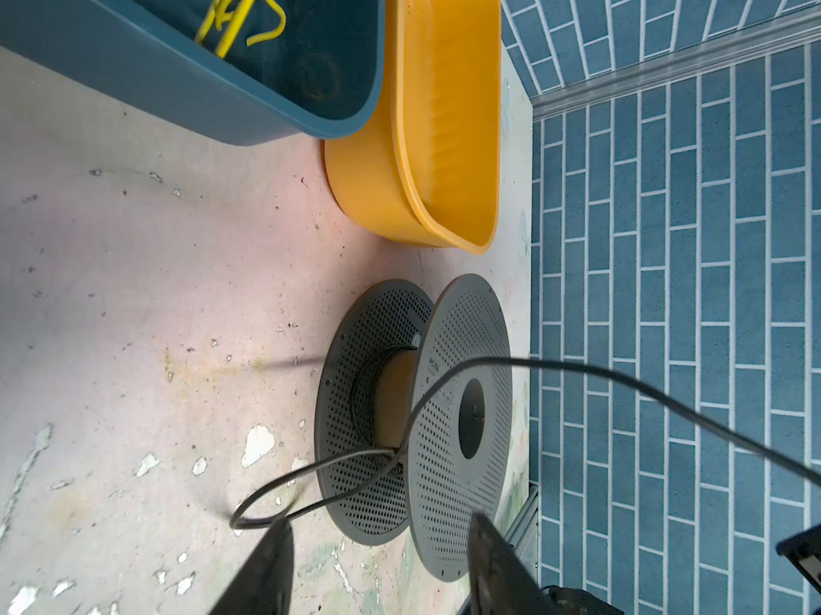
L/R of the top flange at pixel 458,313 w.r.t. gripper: Right
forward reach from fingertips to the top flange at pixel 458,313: 15.6 centimetres
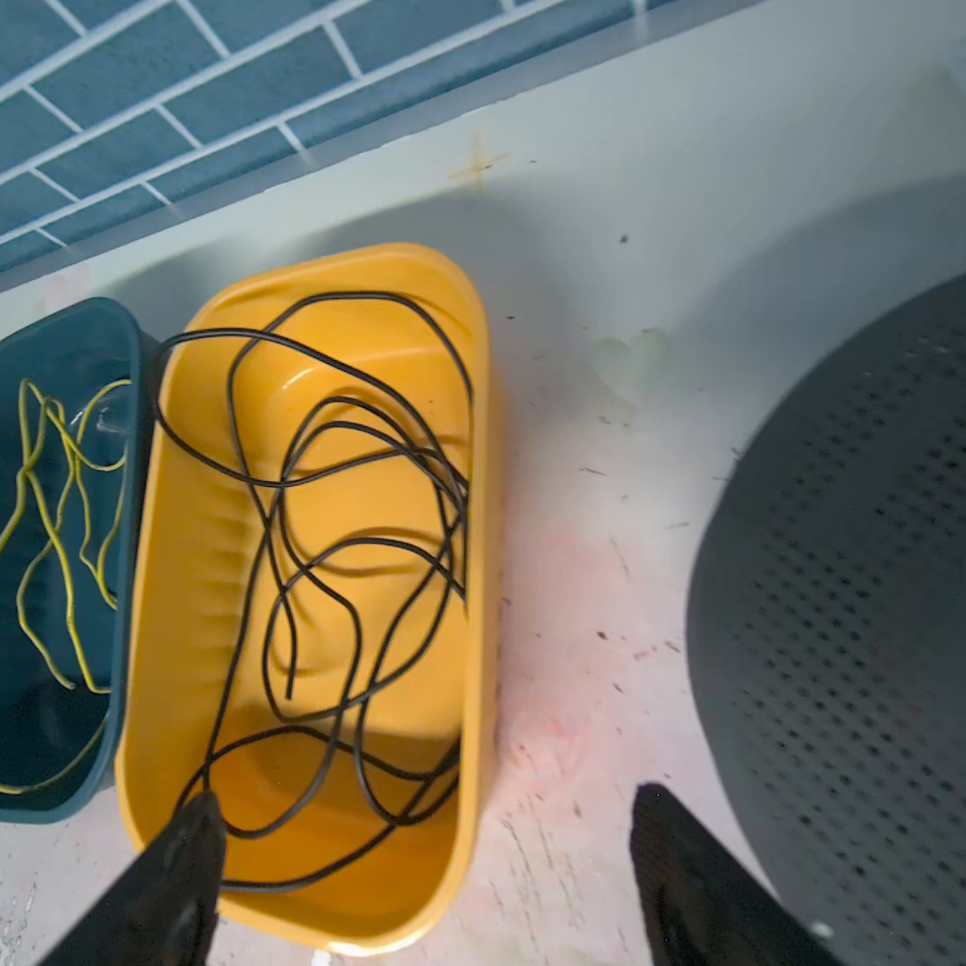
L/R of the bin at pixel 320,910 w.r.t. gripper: Left
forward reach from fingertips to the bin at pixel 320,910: 5.2 centimetres
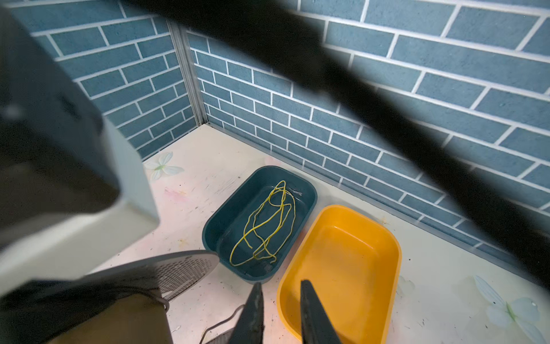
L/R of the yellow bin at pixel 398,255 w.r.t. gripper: Right
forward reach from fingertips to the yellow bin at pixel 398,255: 19.4 centimetres
